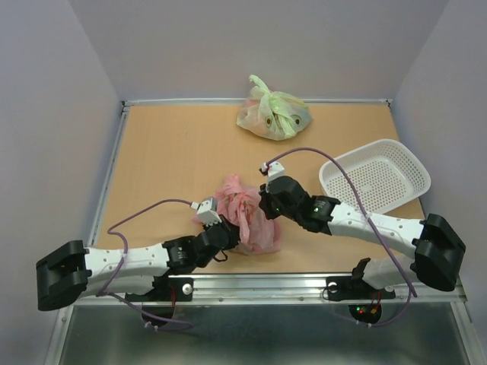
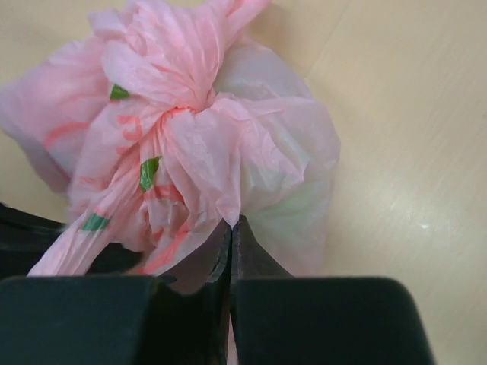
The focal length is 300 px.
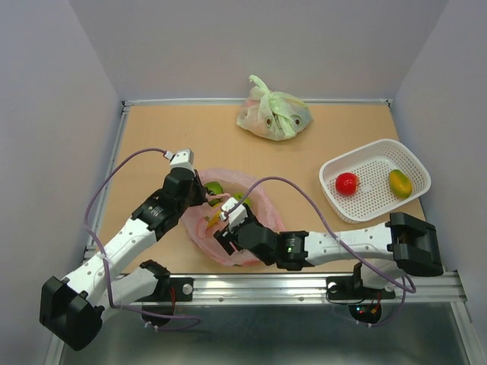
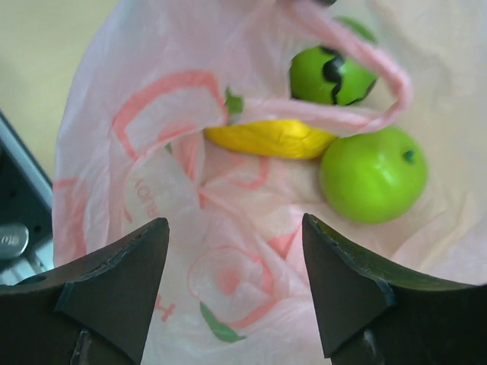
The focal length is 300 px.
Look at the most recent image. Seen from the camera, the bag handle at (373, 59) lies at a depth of 149 millimeters.
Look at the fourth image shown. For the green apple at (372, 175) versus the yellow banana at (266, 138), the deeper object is the yellow banana.
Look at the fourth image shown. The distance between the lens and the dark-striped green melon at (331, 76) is 236 millimeters.
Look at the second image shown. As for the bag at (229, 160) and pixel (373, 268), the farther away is pixel (373, 268).
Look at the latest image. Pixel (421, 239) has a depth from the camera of 278 millimeters.
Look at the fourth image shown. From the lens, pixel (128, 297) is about 98 millimeters away.
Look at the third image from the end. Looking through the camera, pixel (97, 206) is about 155 millimeters away.
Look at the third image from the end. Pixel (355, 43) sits 247 millimeters from the camera.
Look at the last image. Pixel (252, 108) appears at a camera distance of 189 millimeters.
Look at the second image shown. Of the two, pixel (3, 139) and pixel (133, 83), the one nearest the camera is pixel (133, 83).
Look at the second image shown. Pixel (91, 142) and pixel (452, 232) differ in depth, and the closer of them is pixel (91, 142).
